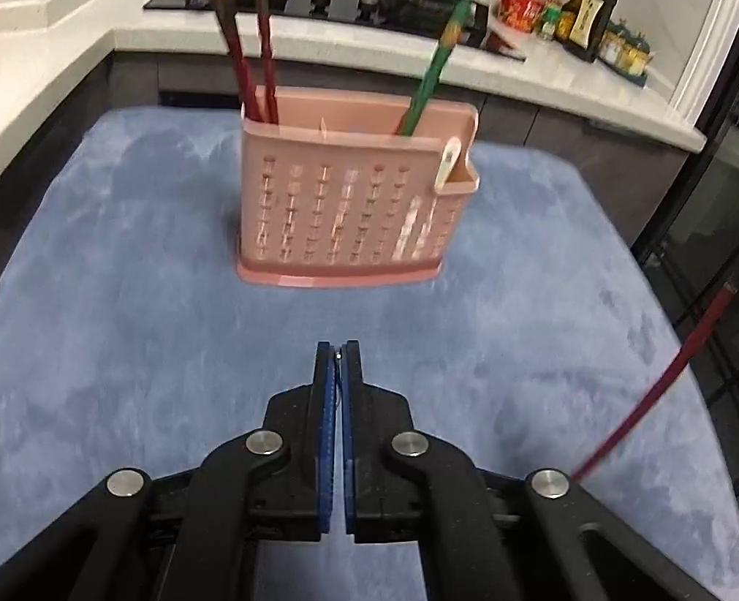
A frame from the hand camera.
What's the depth of the spot at 354,593 in this frame? A rough figure will do. Answer: approximately 239mm
Camera distance of the spot at 81,98? A rough figure will do. Answer: approximately 515mm
Which of the two, the spot at 88,61 or the spot at 275,363, is further from the camera? Answer: the spot at 88,61
Need to know if the spot at 590,161 is further from the camera than the spot at 224,289. Yes or no? Answer: yes
What's the camera's distance to the spot at 582,49? A rough figure will do. Answer: approximately 950mm
how far apart the spot at 354,593 and the spot at 590,161
A rough figure will do. Answer: approximately 963mm
